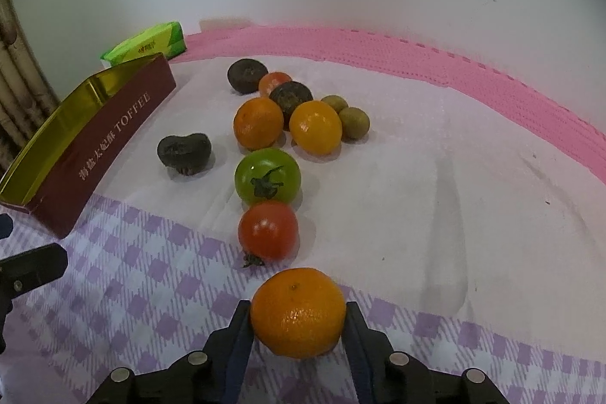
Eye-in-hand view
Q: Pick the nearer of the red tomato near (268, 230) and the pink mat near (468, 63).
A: red tomato
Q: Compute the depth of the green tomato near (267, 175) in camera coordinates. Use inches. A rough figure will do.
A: 5
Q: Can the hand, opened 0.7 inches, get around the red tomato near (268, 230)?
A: no
